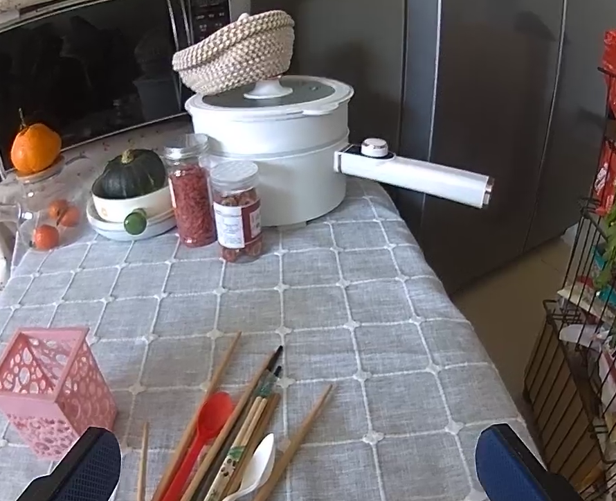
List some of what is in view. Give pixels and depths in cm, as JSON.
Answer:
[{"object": "white spoon", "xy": [257, 469], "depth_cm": 29.9}, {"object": "fridge", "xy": [470, 27], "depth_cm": 56.9}]

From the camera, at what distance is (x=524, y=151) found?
0.808 meters

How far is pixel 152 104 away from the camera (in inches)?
27.18

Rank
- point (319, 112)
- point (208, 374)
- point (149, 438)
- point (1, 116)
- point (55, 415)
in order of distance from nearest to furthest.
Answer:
point (55, 415)
point (149, 438)
point (208, 374)
point (319, 112)
point (1, 116)

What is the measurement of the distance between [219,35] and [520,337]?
2.636ft

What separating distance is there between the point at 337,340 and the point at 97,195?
40.9 centimetres

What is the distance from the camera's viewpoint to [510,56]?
25.54 inches

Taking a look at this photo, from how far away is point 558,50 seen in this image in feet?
2.364

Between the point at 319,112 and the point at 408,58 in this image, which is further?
the point at 408,58

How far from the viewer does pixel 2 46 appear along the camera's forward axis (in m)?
0.482

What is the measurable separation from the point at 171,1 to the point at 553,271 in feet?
3.563

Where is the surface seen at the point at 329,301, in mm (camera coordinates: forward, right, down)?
(473, 24, 57)

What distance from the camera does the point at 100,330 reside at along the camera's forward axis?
0.438 metres

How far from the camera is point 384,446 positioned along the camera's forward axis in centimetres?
31.6

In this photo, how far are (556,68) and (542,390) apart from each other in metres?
0.655

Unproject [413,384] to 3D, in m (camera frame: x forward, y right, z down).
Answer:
(0.370, 0.098, 0.121)

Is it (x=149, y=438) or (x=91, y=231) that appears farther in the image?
(x=91, y=231)

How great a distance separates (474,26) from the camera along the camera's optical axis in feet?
1.879
